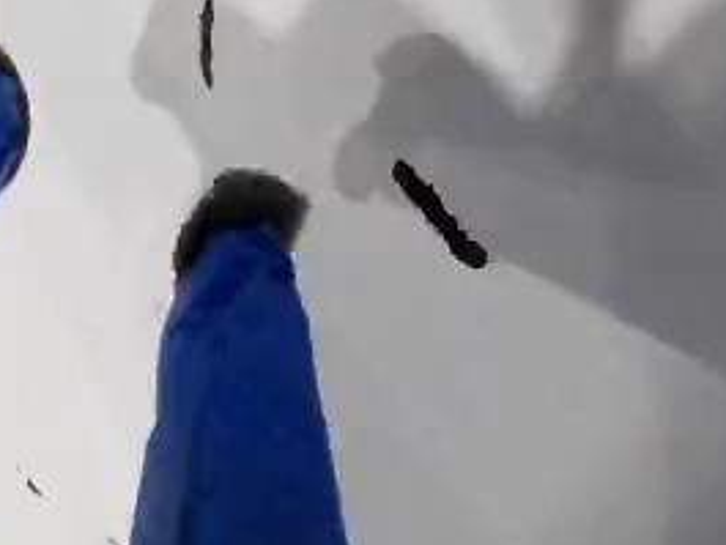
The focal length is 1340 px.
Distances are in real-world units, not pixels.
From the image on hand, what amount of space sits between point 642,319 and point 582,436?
0.016 m

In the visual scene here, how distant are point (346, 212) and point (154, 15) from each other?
0.038 meters

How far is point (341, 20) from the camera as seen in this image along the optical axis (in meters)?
0.157

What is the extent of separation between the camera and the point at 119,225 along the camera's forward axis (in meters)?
0.187

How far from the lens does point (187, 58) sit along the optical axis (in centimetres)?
17.2

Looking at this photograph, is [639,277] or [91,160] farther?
[91,160]

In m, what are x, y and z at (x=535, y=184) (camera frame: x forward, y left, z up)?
(0.148, -0.018, 0.009)

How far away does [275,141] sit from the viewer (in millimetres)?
167

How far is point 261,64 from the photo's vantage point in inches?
6.51

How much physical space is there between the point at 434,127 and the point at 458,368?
0.093 ft

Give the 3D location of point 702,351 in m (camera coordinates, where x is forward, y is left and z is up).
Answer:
(0.142, -0.034, -0.008)

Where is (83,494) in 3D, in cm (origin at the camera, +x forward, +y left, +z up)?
(20.5, 4.3, -3.5)

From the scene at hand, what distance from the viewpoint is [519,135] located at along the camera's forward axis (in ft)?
0.485

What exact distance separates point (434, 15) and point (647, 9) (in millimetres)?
24

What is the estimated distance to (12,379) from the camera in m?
0.209

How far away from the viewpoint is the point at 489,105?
0.489 feet

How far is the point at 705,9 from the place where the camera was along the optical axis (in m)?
0.134

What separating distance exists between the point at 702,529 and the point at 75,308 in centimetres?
9.5

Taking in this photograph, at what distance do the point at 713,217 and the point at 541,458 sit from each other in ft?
0.115
